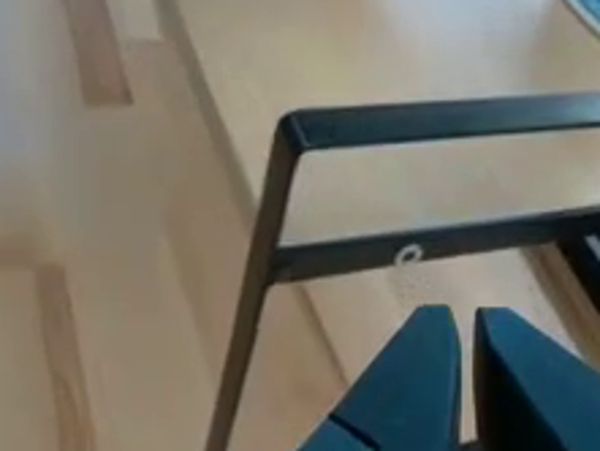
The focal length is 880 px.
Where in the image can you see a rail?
(593, 129)

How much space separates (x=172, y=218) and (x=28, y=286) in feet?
0.222

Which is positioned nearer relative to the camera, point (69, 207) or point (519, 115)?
point (519, 115)

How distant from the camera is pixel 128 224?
15.23 inches

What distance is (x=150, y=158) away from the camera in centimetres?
41.6

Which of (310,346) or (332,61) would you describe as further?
(310,346)

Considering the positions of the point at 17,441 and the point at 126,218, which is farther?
the point at 126,218

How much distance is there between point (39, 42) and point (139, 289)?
0.546ft

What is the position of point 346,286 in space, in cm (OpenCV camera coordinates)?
(2.1, 2.6, 38.4)

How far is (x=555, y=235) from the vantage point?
0.226 meters

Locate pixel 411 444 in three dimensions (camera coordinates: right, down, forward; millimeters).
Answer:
(9, 17, 70)

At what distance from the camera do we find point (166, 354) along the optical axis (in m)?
0.344

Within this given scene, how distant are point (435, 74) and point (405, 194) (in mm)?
55

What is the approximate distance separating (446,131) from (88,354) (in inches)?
7.96

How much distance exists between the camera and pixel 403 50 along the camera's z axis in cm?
25.9

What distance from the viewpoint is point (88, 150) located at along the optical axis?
0.412 metres

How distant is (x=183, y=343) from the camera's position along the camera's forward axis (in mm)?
350

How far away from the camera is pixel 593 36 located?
28.7 centimetres
